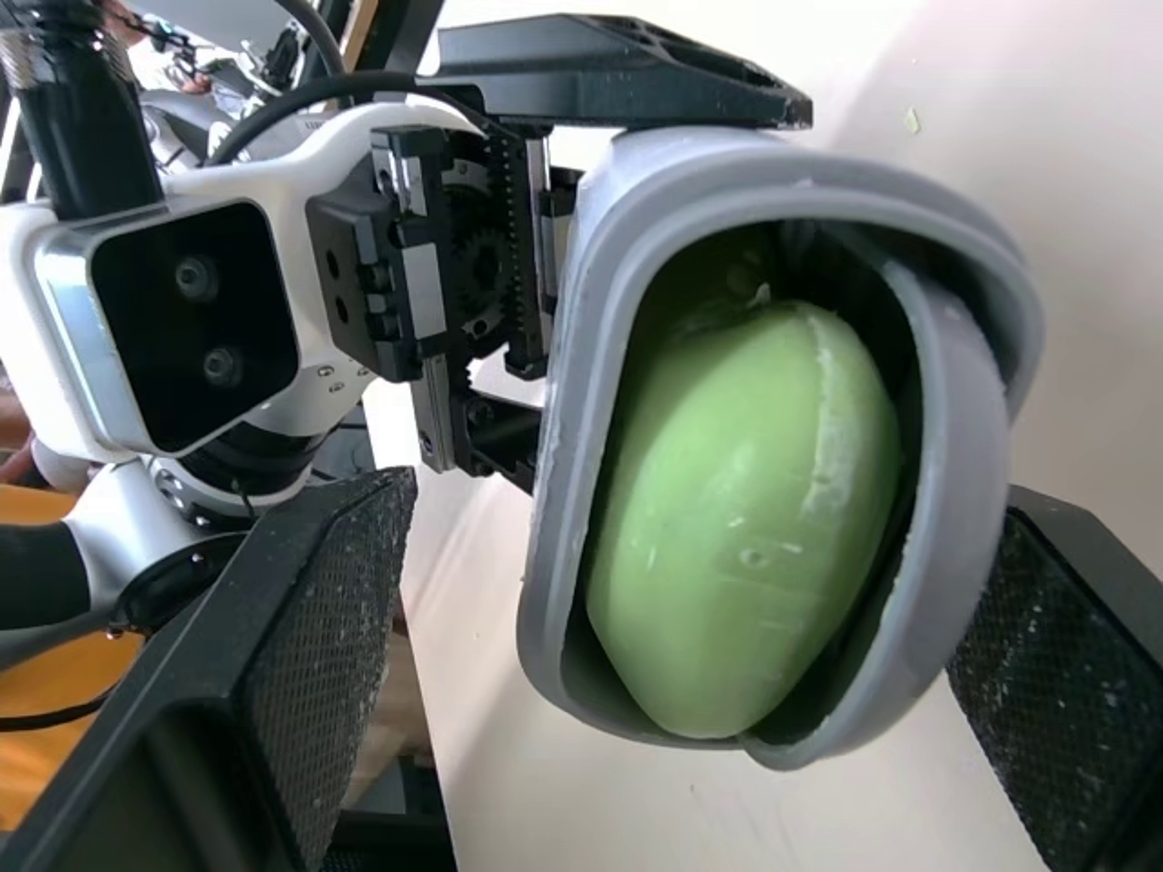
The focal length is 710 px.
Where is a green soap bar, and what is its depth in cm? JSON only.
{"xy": [749, 489], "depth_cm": 5.8}
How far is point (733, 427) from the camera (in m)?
0.060
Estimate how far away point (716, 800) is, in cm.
17.3
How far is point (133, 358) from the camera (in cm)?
11.1
